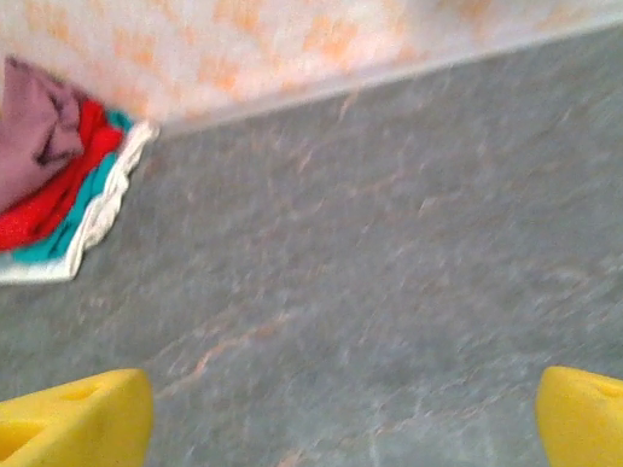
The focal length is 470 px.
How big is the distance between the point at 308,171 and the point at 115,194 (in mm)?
257

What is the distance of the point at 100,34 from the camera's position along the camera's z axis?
0.520 m

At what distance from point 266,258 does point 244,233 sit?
0.138ft

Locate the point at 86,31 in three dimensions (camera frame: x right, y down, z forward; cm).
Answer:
(-24.7, -22.2, 52.2)

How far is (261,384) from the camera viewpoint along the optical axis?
352mm

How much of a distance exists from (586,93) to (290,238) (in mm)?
263

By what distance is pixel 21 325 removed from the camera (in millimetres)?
532

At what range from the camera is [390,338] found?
0.322 metres

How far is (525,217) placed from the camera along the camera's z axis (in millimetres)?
317

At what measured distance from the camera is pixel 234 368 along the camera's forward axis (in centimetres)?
37.1

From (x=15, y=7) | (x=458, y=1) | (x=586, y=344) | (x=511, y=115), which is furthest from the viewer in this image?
(x=15, y=7)

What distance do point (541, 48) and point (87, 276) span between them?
1.642 ft

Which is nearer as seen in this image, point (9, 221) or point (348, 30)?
point (348, 30)

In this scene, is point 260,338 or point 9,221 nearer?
point 260,338

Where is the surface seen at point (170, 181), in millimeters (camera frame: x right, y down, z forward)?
(-157, -59, 539)

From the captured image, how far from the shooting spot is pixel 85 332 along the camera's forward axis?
47.6cm

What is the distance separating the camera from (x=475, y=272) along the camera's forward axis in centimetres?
31.6

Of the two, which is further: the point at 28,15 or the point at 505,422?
the point at 28,15

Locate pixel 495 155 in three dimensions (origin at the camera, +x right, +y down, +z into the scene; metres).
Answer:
(0.142, -0.061, 0.354)

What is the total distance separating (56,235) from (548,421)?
552mm

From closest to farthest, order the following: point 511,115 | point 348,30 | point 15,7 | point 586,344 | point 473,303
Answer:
point 586,344 < point 473,303 < point 511,115 < point 348,30 < point 15,7

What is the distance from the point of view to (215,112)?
0.574 metres

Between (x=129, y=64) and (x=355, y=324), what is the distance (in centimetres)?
41.5
